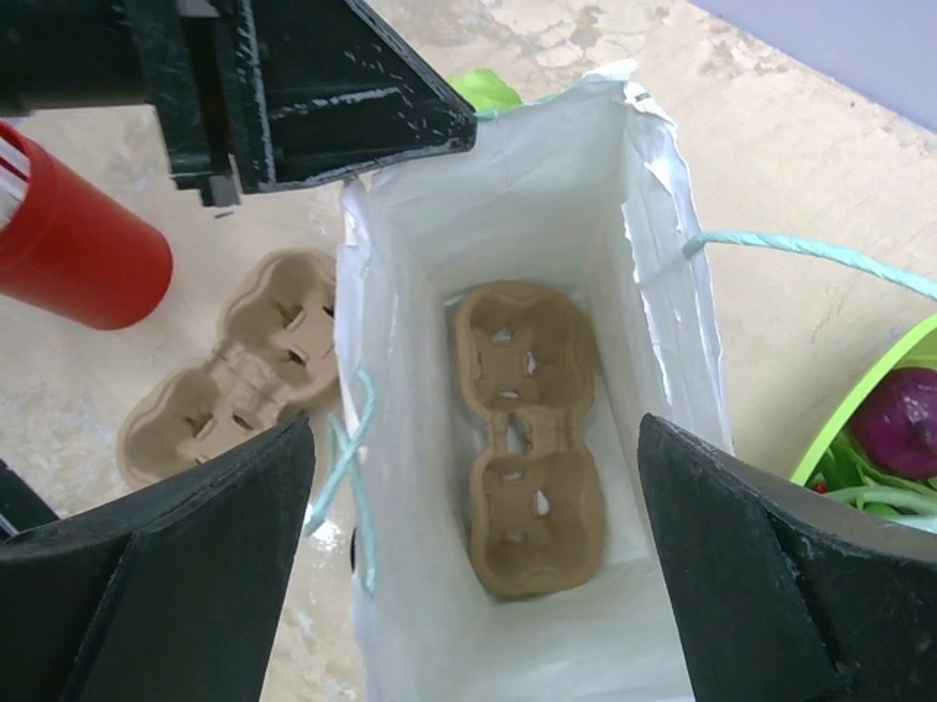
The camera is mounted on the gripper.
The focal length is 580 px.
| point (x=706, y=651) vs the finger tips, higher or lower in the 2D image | lower |
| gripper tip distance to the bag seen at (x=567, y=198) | 6 inches |
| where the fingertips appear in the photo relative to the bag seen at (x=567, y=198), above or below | below |
